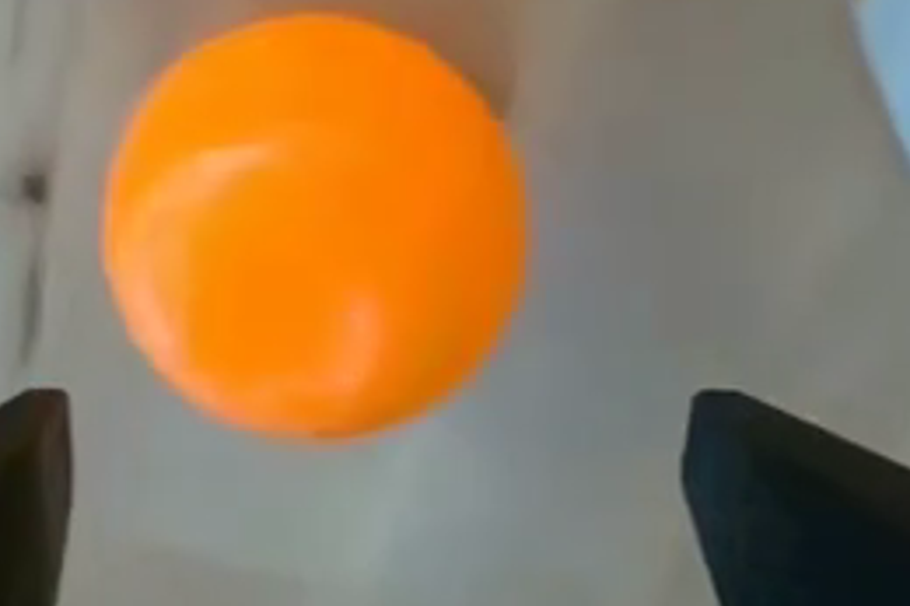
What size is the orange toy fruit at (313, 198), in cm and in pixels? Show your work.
True size ≈ 5.0 cm
Endpoints: (313, 15), (313, 436)
Size in the image = 436 − 15 = 421 px
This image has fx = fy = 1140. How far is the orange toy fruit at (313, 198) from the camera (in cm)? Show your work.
Distance = focal length × true size ÷ size in the image = 1140 × 5.0 ÷ 421 = 13.5 cm
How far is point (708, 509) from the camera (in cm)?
10.3
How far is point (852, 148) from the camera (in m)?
0.15
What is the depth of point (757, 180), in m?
0.16
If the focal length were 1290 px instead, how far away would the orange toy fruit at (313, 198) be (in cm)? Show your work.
Distance = focal length × true size ÷ size in the image = 1290 × 5.0 ÷ 421 = 15.3 cm
